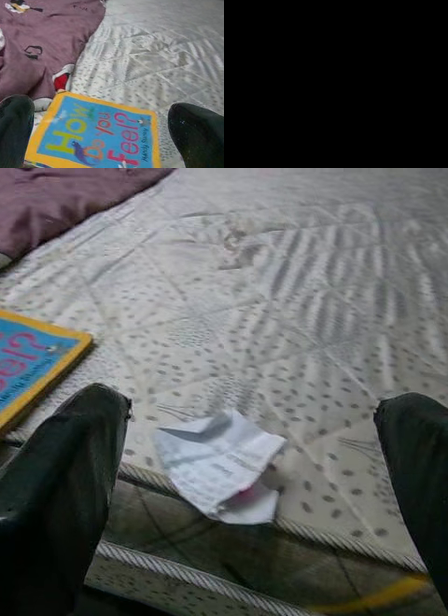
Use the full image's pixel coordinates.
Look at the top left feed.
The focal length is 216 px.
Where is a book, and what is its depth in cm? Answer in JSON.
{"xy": [98, 143], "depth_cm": 31.9}
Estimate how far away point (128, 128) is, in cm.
35.5
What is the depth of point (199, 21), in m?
0.892
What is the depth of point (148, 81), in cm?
49.0
